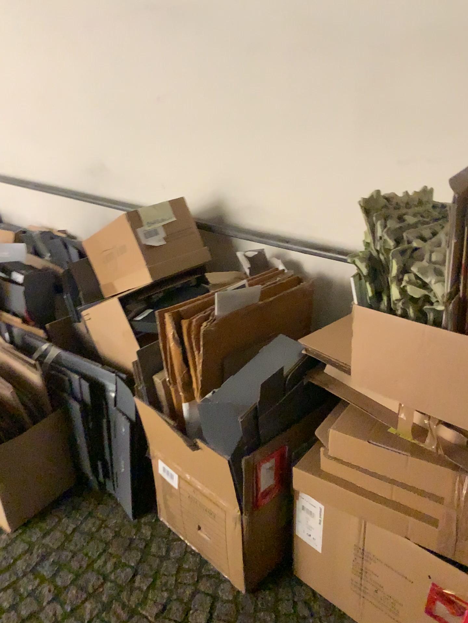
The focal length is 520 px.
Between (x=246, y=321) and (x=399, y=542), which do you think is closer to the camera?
(x=399, y=542)

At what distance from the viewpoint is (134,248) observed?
1.75m

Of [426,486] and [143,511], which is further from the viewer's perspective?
[143,511]

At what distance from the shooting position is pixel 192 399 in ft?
4.77

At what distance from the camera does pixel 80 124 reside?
2.36 metres

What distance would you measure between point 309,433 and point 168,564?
2.03ft

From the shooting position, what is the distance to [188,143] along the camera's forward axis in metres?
1.95

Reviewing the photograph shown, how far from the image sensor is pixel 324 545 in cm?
138

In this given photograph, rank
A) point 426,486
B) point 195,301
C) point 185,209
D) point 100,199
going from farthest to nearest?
point 100,199 > point 185,209 > point 195,301 > point 426,486

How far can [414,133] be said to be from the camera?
1.38m

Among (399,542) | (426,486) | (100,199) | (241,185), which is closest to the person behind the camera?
(426,486)

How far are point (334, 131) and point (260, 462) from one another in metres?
0.97

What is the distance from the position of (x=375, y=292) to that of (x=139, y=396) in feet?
3.21

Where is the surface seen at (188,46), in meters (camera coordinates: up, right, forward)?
(0.91, -0.16, 1.80)

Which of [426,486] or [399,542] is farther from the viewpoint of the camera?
[399,542]

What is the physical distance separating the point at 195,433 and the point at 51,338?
857 mm

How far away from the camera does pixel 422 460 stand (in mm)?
1041

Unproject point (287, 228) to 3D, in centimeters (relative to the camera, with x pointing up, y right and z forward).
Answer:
(26, 19, 176)

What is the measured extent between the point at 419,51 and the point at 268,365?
0.89 meters

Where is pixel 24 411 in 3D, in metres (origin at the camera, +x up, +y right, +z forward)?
(-0.35, -0.69, 1.70)

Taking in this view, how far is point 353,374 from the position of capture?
1.13 metres

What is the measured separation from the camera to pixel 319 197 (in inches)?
64.8

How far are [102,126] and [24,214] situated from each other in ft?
3.15
